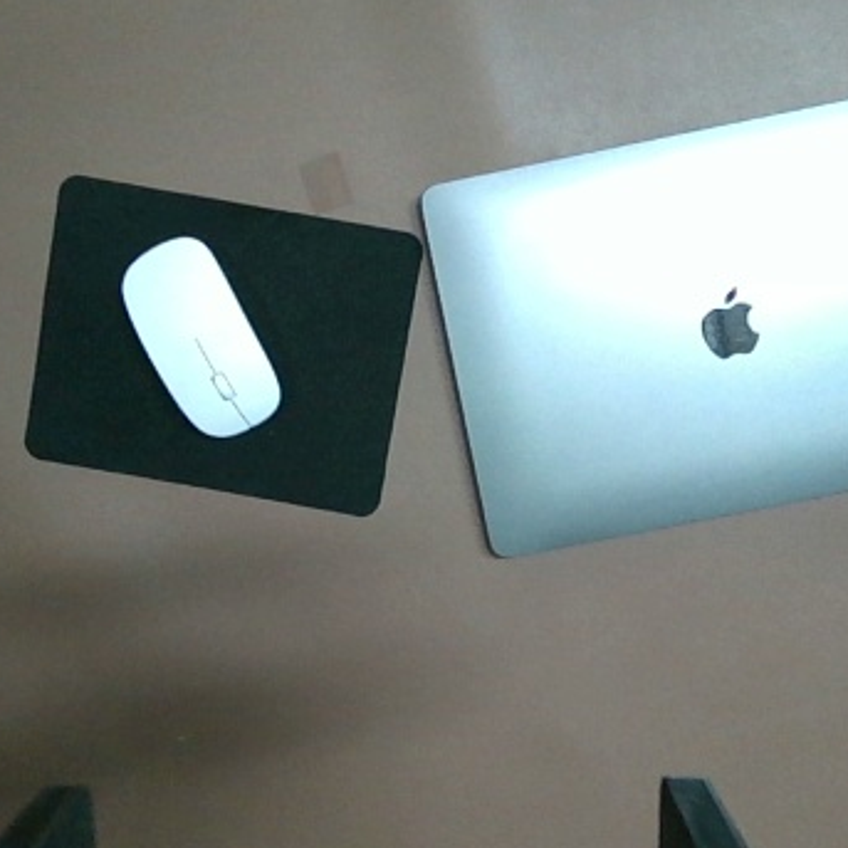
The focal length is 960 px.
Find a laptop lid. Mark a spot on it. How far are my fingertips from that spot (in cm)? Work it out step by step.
Where the fingertips would meet: pixel (382, 802), depth ≈ 16.4 cm
Laptop lid: pixel (723, 320), depth ≈ 52.6 cm
Forward = object depth − fingertip depth = 52.6 − 16.4 = 36.2 cm
Right of the fingertips ≈ 16.4 cm
Down from the fingertips ≈ -12.8 cm
Straight-line distance = √(forward² + right² + down²) = √(36.2² + 16.4² + (-12.8)²) = 41.8 cm
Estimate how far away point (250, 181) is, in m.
0.530
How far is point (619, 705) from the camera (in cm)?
56.0
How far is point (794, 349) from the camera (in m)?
0.527
